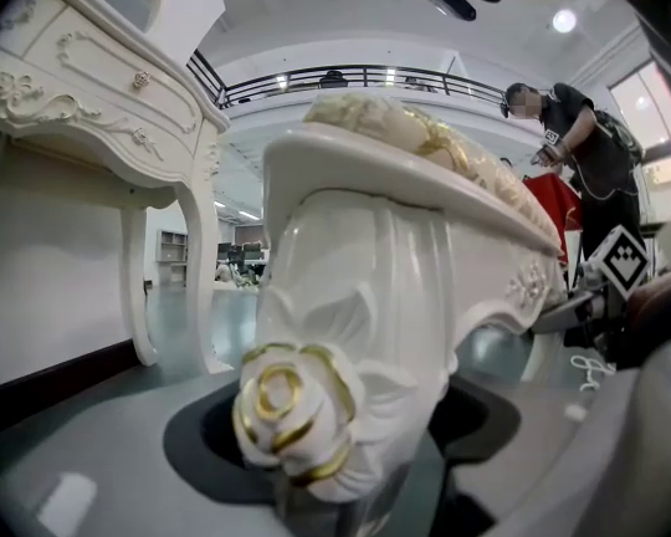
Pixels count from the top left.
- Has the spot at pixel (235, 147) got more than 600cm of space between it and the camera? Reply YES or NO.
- NO
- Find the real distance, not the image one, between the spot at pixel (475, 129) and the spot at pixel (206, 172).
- I get 329.0cm.
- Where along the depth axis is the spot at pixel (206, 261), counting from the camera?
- 39.2cm or so.
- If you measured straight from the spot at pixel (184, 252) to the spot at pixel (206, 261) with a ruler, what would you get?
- About 385.8cm apart.
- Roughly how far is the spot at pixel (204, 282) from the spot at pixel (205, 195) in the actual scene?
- Approximately 20.6cm.
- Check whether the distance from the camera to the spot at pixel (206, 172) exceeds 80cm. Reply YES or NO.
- NO
